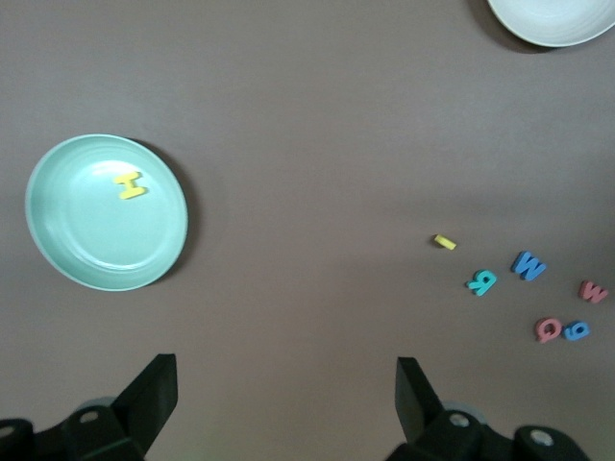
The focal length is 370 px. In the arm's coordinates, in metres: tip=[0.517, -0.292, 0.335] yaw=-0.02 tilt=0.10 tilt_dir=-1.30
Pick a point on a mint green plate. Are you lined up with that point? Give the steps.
Mint green plate: at (110, 242)
Going straight down, the gripper lands at: (295, 235)
Error right in the picture ≈ -0.246 m
Error up in the picture ≈ -0.003 m
Picture right, in the arm's axes = (cos(yaw), sin(yaw)) = (cos(-0.02), sin(-0.02)) = (1.000, -0.020)
Picture up, in the arm's axes = (-sin(yaw), cos(yaw)) = (0.020, 1.000)
Move = error right × picture right + error up × picture up = -0.246 × (1.000, -0.020) + (-0.003) × (0.020, 1.000) = (-0.246, 0.002) m
New position = tip + move = (0.517, -0.292) + (-0.246, 0.002) = (0.271, -0.290) m
Distance to move = √((-0.246)² + 0.002²) = 0.246 m
Lined up (within 0.02 m)? 0.246 ≥ 0.02, so no
